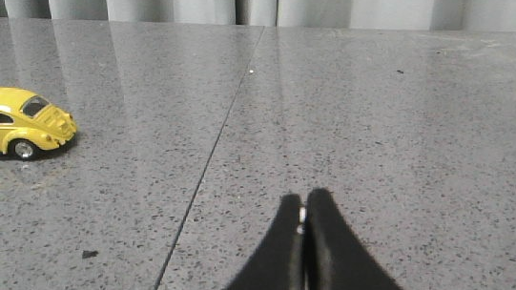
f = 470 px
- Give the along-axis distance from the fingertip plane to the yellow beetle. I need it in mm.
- Roughly 197 millimetres
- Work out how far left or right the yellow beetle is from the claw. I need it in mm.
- 187 millimetres to the left
